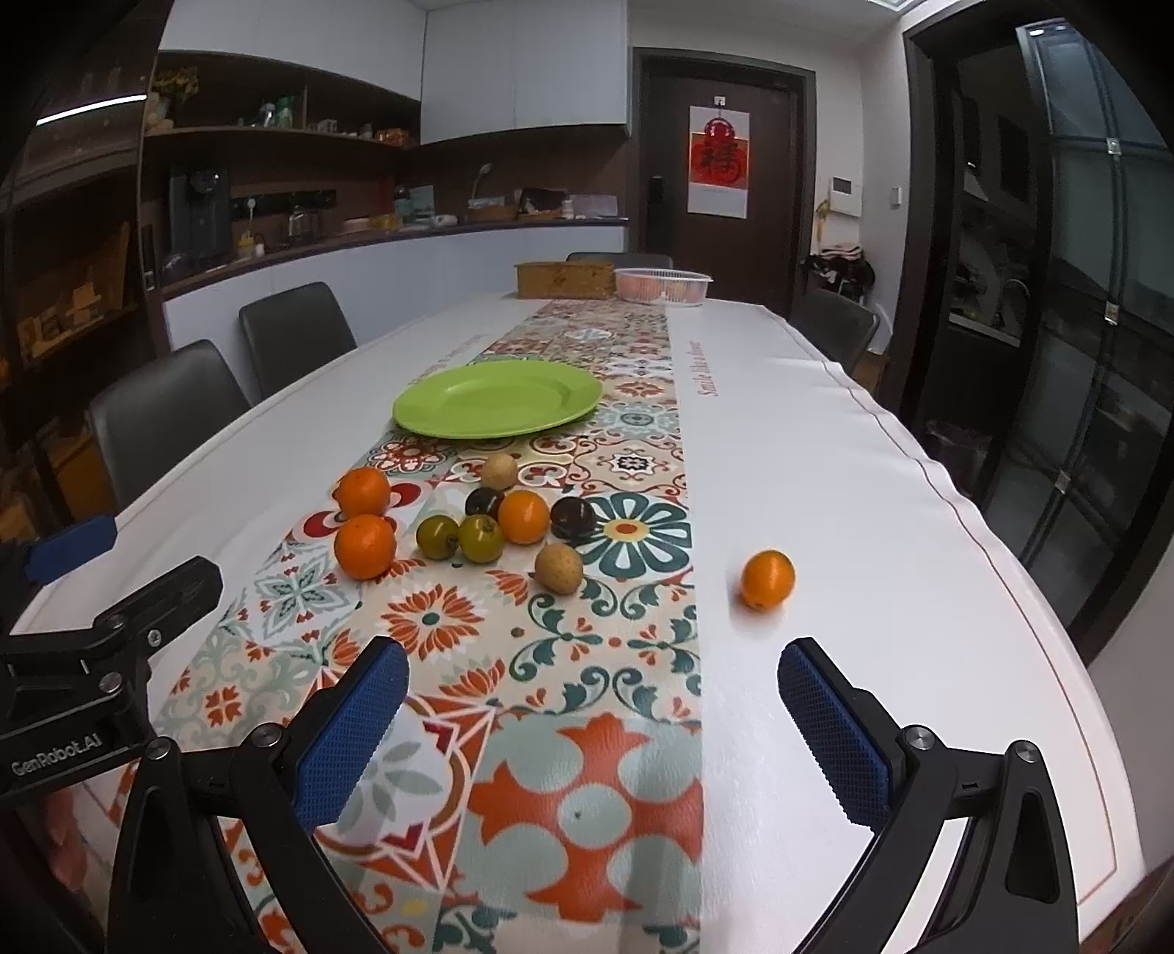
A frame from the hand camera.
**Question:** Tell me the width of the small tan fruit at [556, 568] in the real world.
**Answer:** 1.1 inches

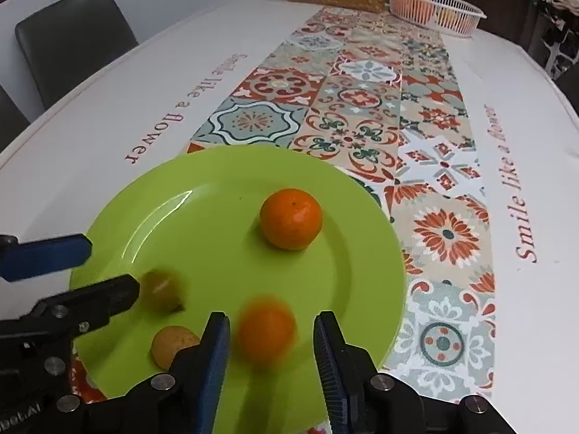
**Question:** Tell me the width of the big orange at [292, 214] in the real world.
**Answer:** 1.5 inches

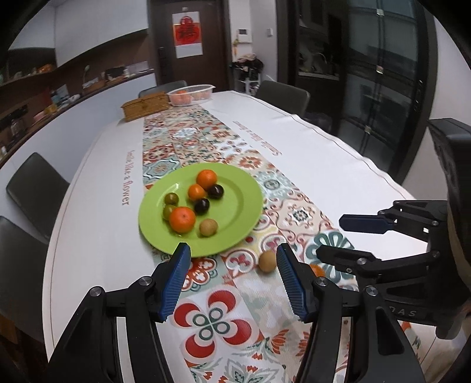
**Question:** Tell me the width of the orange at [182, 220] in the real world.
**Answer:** 1.6 inches

